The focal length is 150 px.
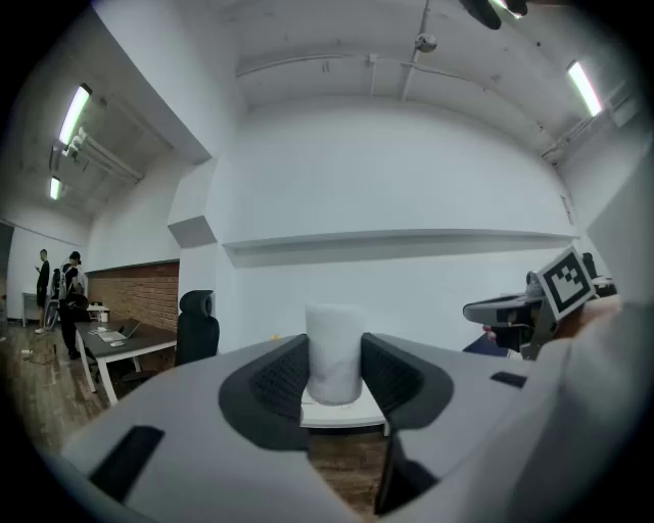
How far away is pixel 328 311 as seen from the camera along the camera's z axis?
3.99 inches

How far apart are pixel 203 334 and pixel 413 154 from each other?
1.792 metres

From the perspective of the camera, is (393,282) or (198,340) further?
(393,282)

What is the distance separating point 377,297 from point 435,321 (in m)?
0.460

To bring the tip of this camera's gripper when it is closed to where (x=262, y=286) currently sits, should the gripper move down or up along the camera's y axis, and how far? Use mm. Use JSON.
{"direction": "down", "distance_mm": 122}

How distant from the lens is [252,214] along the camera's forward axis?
0.930 m

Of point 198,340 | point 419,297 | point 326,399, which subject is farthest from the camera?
point 419,297

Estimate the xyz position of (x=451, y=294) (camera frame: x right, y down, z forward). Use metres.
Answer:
(0.873, 0.240, 0.923)

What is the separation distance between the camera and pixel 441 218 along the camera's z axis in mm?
851

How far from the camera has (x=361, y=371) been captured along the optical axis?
0.102m

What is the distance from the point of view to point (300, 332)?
0.948 m

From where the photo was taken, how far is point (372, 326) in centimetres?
92.9

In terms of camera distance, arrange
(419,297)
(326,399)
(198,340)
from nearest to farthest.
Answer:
(326,399) < (198,340) < (419,297)

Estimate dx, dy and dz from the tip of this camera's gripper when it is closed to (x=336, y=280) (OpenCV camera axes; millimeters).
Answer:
(43, 71, 882)

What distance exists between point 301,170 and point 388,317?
45.12 inches

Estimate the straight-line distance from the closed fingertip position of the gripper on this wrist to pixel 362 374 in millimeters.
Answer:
38

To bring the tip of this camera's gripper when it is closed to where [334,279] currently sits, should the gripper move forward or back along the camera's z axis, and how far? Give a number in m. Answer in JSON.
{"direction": "forward", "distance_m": 0.884}

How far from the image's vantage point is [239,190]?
97.2 centimetres

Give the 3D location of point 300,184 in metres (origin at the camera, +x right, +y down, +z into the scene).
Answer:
(-0.183, -0.506, 0.943)

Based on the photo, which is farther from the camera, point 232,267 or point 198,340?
point 232,267

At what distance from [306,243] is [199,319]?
31.61 inches

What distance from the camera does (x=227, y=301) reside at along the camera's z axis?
3.056 feet

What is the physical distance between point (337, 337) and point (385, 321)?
0.965 metres

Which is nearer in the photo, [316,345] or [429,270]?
[316,345]

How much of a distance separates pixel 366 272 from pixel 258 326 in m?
0.827

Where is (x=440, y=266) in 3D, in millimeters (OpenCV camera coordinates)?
(800, 35, 964)

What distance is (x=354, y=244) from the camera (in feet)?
3.360
